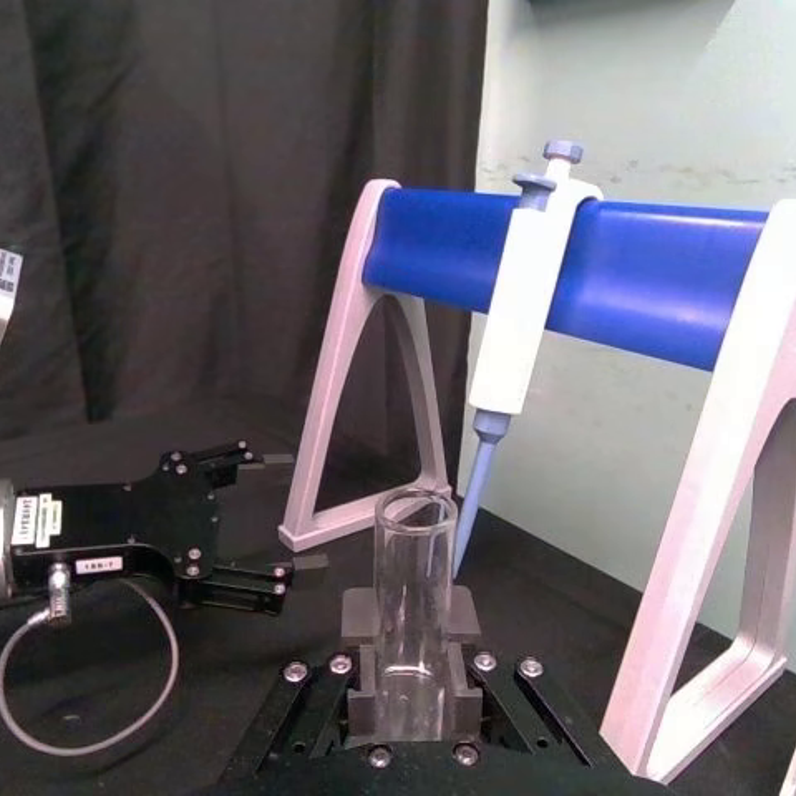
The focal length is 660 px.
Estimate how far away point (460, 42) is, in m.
0.774
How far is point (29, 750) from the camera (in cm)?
33.5
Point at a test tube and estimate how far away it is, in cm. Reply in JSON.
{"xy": [415, 518], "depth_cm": 14.1}
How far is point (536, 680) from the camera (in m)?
0.134
